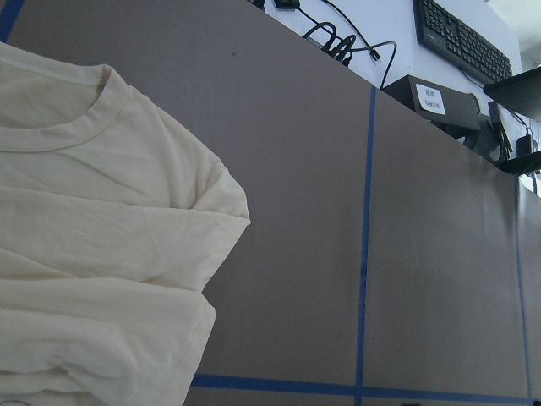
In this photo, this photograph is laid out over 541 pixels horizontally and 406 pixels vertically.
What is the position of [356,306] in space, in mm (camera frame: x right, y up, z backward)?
(97, -115, -447)

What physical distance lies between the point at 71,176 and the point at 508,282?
27.40 inches

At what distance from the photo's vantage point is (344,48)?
2.098ft

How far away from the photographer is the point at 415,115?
606mm

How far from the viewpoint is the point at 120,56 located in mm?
338

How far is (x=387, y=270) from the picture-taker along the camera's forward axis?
494 millimetres

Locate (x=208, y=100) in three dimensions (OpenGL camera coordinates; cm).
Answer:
(-6.1, 10.3, -38.4)

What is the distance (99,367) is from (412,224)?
0.430 meters

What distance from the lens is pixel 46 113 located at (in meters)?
0.292

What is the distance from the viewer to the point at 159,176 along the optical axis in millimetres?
334

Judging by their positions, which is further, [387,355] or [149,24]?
[387,355]

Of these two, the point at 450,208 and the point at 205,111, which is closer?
the point at 205,111

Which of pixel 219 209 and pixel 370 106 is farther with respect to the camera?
pixel 370 106

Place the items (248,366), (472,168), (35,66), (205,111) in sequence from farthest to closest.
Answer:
1. (472,168)
2. (205,111)
3. (248,366)
4. (35,66)

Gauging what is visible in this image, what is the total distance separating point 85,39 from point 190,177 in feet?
0.461

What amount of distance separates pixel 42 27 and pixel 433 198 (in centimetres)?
52.5

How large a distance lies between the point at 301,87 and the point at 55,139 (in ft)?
0.913

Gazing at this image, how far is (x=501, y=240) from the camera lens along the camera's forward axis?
69.5cm

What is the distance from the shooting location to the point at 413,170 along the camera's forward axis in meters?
0.574

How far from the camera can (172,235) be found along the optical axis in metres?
0.321

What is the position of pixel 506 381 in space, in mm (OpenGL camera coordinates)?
(367, -274, -609)

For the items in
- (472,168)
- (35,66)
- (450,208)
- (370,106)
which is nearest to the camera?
(35,66)

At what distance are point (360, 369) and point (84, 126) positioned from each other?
0.365 meters
